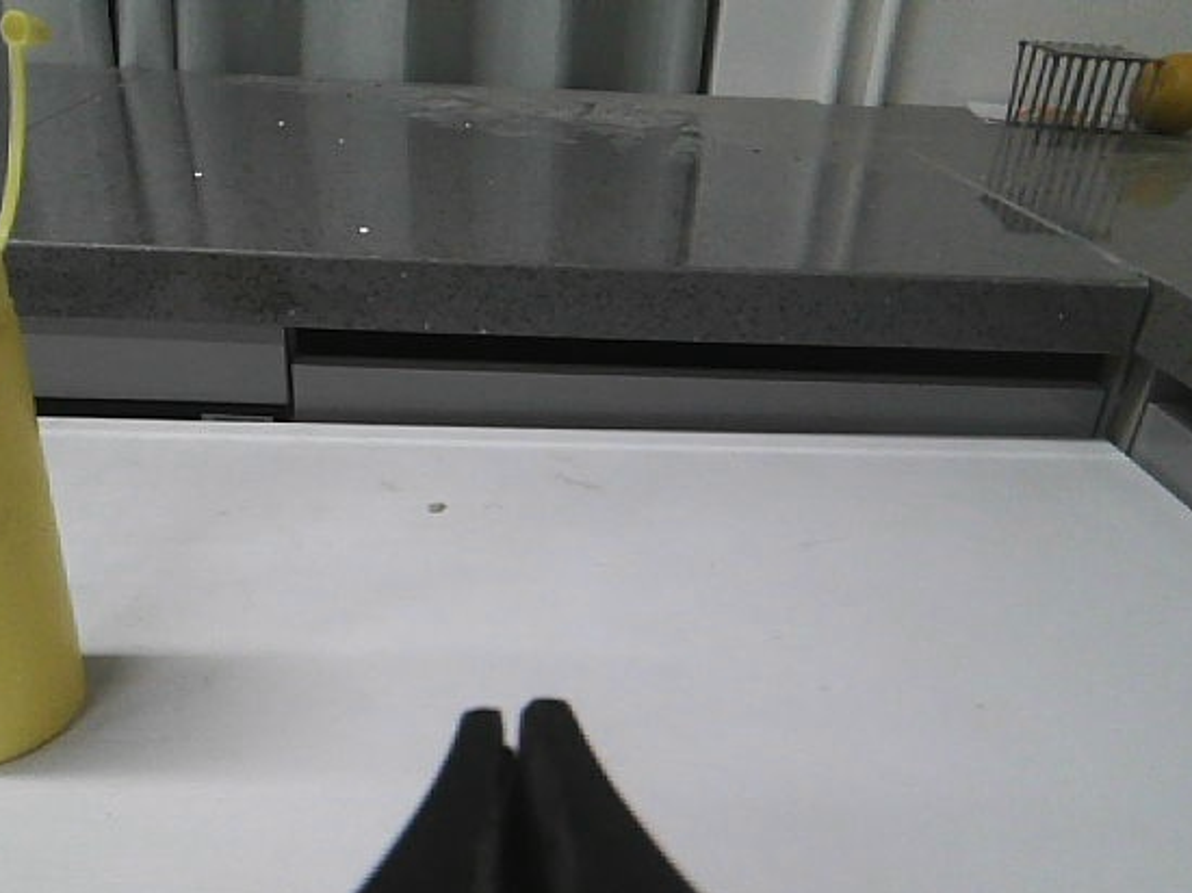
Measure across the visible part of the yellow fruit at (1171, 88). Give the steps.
Physical size: about 6.9 cm
Edges: (1171, 55), (1171, 133)
Size in pixels = 133 - 55 = 78 px
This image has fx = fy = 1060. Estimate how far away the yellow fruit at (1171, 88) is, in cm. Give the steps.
Distance = focal length * physical size / size in pixels = 1060 * 6.9 / 78 = 93.8 cm
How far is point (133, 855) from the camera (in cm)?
31.8
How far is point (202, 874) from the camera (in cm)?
31.3
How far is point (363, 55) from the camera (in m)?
1.09
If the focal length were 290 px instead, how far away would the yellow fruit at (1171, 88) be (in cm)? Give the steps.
Distance = focal length * physical size / size in pixels = 290 * 6.9 / 78 = 25.7 cm
